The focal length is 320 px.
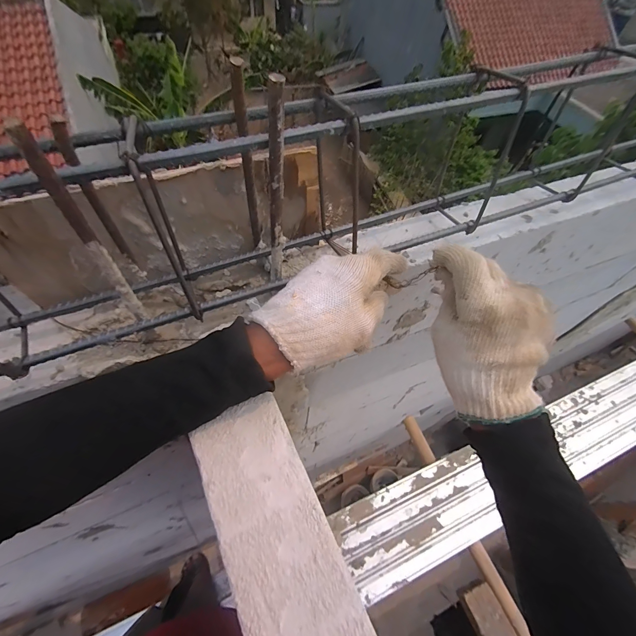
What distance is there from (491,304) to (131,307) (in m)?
0.29

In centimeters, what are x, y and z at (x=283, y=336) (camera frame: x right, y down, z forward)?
(-2.5, 1.3, 22.7)

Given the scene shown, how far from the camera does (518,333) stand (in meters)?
0.26

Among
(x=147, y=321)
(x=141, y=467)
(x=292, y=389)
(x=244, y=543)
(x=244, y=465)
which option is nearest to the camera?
(x=244, y=543)

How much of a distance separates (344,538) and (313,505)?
1.24 m

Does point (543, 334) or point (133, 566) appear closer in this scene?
point (543, 334)

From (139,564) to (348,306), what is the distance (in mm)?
1968

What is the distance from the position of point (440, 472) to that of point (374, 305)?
4.545 ft

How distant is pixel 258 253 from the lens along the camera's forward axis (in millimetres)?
330

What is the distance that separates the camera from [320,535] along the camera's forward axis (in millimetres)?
223

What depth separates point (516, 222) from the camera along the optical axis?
0.41 m

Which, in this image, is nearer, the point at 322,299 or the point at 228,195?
the point at 322,299

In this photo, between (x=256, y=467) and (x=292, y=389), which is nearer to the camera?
(x=256, y=467)

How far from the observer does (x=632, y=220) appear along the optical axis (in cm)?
52.3

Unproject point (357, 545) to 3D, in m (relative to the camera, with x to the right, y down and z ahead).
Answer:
(0.153, 0.887, 1.230)

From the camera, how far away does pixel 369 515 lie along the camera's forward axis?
129.9cm

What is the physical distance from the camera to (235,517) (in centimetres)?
22.6

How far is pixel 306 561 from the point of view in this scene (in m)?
0.21

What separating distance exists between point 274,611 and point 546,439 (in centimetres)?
24.3

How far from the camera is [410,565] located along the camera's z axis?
120.7 centimetres

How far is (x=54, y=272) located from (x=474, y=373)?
0.39 m

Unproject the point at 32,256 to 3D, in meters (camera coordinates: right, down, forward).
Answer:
(-0.250, -0.054, 0.275)

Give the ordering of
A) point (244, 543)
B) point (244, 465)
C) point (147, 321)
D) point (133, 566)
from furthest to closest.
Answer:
point (133, 566), point (147, 321), point (244, 465), point (244, 543)
